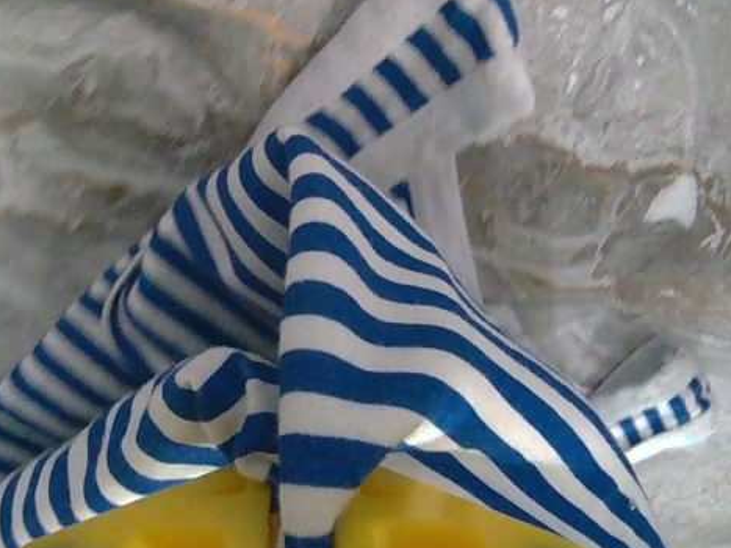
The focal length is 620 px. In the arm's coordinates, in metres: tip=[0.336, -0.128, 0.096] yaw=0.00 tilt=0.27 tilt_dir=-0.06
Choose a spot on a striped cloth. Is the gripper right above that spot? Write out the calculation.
Striped cloth: pixel (327, 393)
Spot straight below the gripper: (241, 325)
Error right in the picture ≈ 0.003 m
Error up in the picture ≈ 0.022 m, ignoring height (the point only appears below the landing spot because of the viewpoint)
Picture right, in the arm's axes = (cos(yaw), sin(yaw)) = (cos(0.00), sin(0.00)) = (1.000, 0.000)
Picture up, in the arm's axes = (-sin(yaw), cos(yaw)) = (0.000, 1.000)
Move = error right × picture right + error up × picture up = 0.003 × (1.000, 0.000) + 0.022 × (0.000, 1.000) = (0.003, 0.022) m
Target = tip + move = (0.336, -0.128) + (0.003, 0.022) = (0.339, -0.106) m
Distance to move = √(0.003² + 0.022²) = 0.022 m
Lined up (within 0.02 m)? 0.022 ≥ 0.02, so no
